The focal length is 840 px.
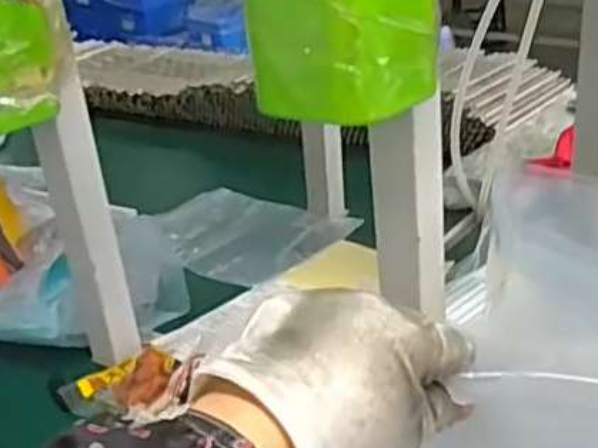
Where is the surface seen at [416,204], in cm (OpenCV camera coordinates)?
(6.6, -1.0, 46.5)

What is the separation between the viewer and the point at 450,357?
327 millimetres

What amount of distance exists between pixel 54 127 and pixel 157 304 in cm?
22.3

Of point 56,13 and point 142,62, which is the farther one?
point 142,62

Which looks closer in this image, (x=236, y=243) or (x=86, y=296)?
(x=86, y=296)

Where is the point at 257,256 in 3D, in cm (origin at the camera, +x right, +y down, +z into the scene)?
(-4.0, 3.4, 87.5)

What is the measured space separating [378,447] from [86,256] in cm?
43.7

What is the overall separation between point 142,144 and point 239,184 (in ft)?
0.544

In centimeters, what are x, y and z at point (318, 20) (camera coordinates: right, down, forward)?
(1.0, -8.6, 36.8)

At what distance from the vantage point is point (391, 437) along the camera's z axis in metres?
0.311

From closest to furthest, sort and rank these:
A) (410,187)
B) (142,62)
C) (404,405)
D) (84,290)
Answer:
1. (404,405)
2. (410,187)
3. (84,290)
4. (142,62)

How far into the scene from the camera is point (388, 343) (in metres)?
0.311

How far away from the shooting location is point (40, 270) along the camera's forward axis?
0.741 m

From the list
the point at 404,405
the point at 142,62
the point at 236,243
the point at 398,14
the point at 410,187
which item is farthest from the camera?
the point at 142,62

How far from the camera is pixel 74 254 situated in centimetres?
70.0

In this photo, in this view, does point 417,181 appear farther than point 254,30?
Yes

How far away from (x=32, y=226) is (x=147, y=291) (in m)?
0.231

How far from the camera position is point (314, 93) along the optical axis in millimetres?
385

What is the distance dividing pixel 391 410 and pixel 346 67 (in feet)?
0.496

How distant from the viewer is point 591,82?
719 millimetres

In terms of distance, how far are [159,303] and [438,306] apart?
14.50 inches

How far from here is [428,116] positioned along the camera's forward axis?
0.457m

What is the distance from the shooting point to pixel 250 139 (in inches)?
54.56
